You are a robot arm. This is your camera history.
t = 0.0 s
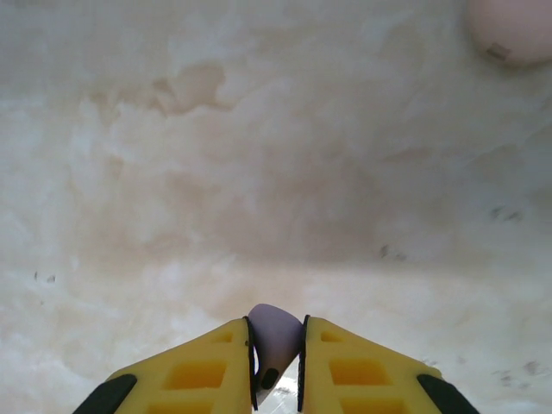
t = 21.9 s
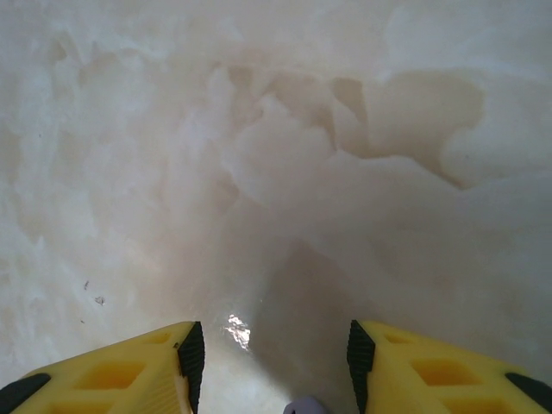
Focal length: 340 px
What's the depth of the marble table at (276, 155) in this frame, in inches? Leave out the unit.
4.1
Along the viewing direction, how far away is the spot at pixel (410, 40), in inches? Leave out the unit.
3.5
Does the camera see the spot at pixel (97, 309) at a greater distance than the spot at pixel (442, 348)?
yes
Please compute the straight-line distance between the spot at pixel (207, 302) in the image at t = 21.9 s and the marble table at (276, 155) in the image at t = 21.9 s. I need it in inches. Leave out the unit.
2.1
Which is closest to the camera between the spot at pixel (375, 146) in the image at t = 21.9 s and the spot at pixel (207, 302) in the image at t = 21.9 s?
spot at pixel (375, 146) in the image at t = 21.9 s
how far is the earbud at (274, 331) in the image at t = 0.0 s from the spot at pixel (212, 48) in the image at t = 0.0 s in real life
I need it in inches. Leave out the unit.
5.8
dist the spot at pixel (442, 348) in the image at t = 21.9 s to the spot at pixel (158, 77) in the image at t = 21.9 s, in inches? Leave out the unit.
4.9
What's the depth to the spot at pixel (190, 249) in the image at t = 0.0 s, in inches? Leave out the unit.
6.8
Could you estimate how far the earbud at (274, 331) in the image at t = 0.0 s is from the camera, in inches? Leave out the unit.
3.3
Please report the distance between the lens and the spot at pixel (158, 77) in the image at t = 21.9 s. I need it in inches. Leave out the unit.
4.9
